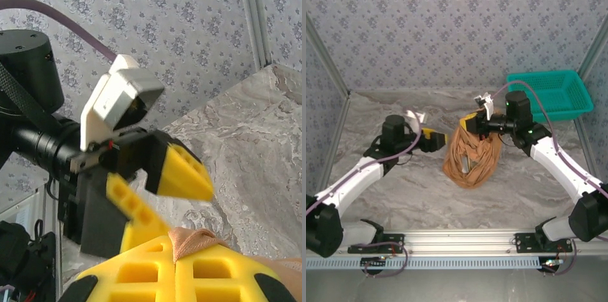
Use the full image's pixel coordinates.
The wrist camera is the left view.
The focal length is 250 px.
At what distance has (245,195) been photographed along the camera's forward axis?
0.45 meters

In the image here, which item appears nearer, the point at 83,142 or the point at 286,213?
the point at 83,142

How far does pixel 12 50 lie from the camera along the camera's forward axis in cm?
19.0

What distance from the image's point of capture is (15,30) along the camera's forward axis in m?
0.22

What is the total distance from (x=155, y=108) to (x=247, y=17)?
366 mm

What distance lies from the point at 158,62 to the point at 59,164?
1.781 feet

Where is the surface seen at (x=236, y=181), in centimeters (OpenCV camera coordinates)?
(16.5, 5.9, 47.7)

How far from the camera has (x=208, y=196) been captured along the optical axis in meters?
0.23

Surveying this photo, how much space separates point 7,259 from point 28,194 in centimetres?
36.5

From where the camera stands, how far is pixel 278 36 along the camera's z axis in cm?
66.2

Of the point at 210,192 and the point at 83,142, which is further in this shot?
the point at 210,192

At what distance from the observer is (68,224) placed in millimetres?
191

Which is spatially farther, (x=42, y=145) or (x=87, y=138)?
(x=42, y=145)

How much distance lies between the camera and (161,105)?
75.9 centimetres

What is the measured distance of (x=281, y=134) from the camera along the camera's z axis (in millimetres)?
509

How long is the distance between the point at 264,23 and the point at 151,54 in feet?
1.09

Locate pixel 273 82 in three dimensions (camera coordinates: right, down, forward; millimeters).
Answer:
(327, -185, 647)
